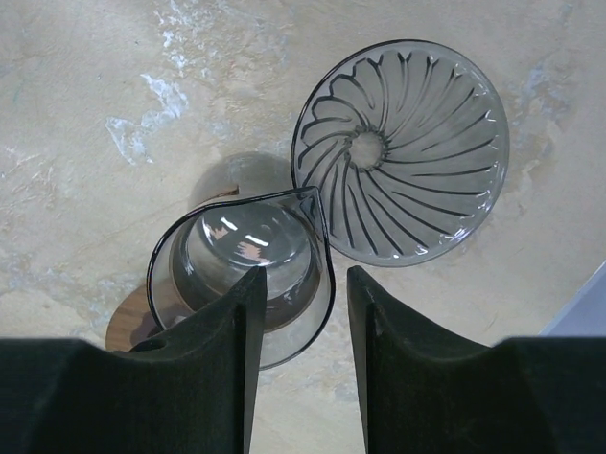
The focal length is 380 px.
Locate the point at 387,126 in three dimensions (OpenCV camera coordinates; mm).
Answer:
(54, -64, 240)

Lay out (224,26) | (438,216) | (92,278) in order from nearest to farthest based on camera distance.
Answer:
(438,216) → (224,26) → (92,278)

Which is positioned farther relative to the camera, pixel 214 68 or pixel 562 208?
pixel 562 208

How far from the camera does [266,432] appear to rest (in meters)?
0.319

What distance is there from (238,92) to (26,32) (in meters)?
0.129

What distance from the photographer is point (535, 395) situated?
31 mm

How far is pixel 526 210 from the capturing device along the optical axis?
0.287m

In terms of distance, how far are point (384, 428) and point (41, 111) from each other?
0.900ft

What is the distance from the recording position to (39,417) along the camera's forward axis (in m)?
0.030

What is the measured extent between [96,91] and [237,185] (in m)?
0.106

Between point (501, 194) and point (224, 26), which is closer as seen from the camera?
point (224, 26)

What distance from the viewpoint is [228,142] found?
0.838ft

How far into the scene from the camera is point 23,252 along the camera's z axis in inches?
10.33

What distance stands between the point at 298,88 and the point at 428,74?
0.310 feet

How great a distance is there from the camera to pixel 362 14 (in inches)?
9.56

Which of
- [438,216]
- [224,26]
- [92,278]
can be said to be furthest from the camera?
[92,278]

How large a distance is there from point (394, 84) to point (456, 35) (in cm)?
9.7

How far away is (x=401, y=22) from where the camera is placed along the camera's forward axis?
0.246 metres

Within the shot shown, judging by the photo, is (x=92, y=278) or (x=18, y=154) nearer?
(x=18, y=154)

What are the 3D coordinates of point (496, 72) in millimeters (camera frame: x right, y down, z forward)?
(135, -108, 259)

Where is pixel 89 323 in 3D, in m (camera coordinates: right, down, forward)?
(-0.159, 0.072, 0.279)

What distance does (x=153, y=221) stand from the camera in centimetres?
26.5

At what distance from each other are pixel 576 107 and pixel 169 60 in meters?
0.287
